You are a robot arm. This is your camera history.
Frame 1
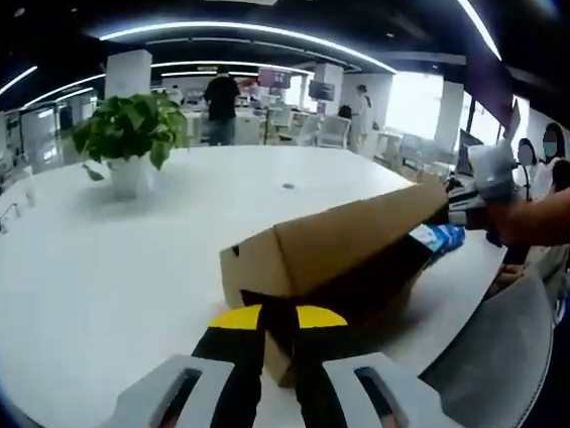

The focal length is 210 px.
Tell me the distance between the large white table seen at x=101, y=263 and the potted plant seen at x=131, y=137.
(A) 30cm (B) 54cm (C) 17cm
A

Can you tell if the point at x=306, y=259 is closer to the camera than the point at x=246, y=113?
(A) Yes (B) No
A

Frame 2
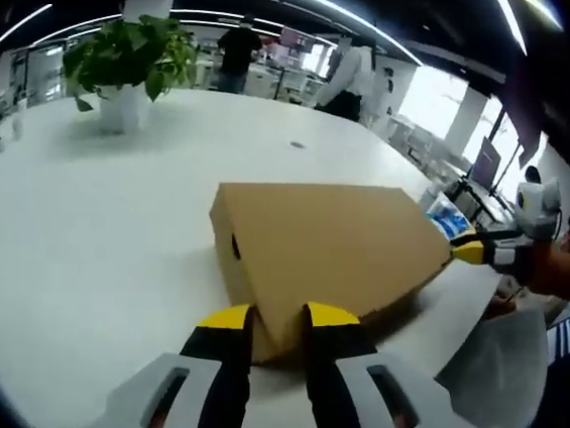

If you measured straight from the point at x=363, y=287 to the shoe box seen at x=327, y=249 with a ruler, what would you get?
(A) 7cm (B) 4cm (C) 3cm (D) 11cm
B

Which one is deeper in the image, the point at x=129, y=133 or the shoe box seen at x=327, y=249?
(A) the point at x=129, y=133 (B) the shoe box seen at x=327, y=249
A

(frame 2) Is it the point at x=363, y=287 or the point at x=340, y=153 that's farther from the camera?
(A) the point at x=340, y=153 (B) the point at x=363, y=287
A

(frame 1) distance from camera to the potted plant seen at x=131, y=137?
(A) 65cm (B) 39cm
B

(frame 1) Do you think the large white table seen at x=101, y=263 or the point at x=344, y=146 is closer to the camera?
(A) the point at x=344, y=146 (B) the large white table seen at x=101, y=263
B

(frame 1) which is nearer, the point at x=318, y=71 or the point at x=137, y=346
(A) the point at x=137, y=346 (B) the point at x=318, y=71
A

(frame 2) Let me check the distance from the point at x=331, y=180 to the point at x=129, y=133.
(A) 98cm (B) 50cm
B

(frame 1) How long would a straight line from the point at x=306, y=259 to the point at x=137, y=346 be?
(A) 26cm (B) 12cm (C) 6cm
A

